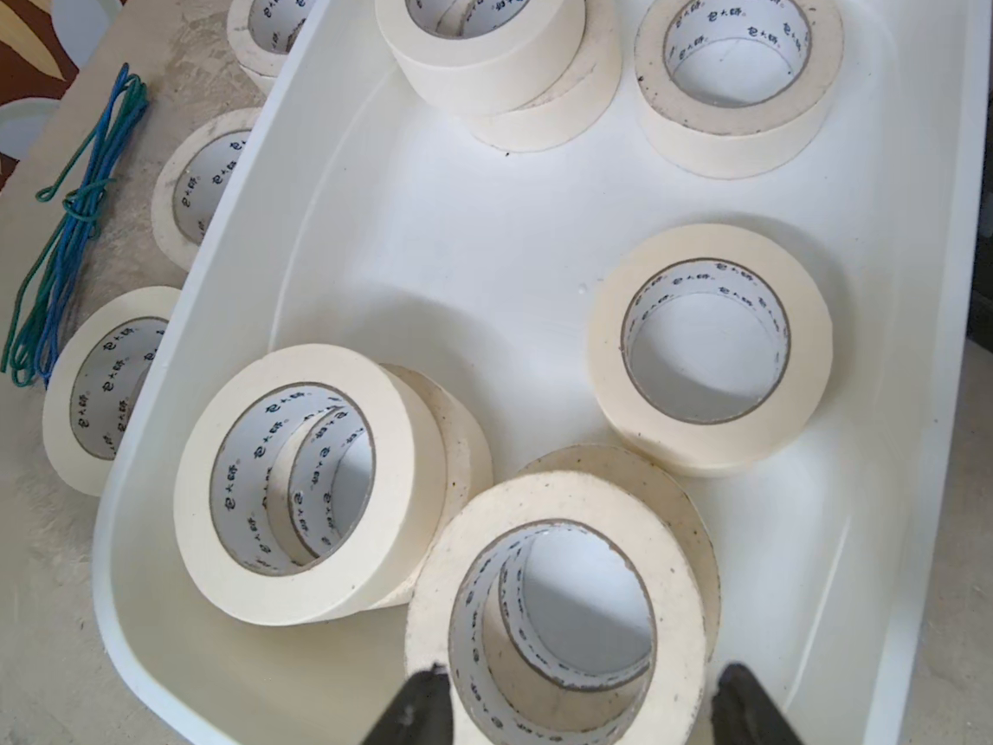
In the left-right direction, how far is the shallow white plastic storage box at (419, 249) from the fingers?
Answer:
My estimate is 10.0 centimetres left.
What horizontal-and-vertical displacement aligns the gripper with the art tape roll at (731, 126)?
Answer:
It needs 8.1 centimetres right and 5.7 centimetres up.
